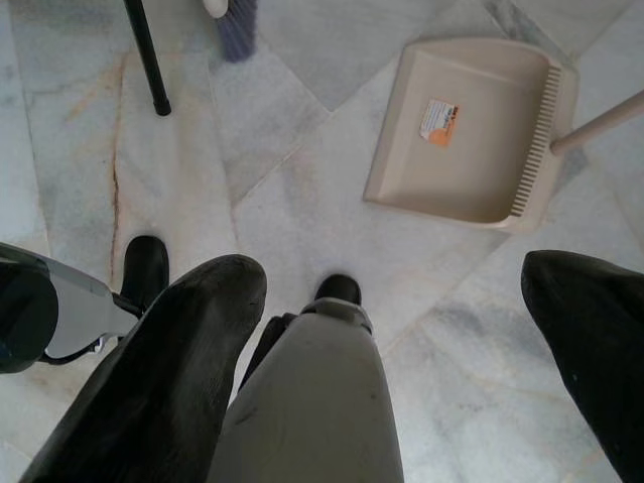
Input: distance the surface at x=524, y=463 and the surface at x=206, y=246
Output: about 0.60 meters
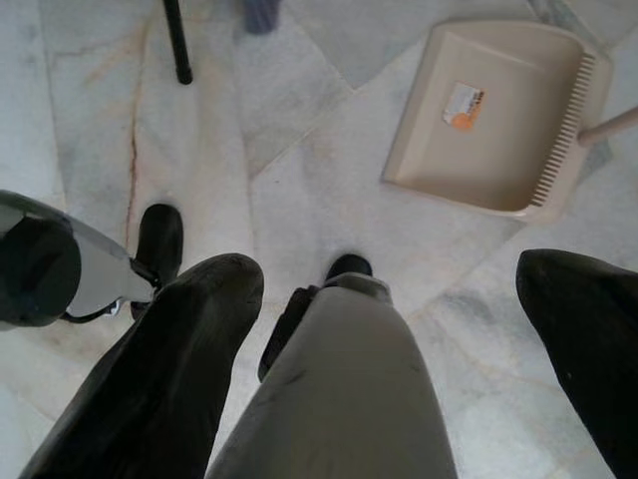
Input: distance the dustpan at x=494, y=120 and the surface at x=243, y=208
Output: about 0.40 meters
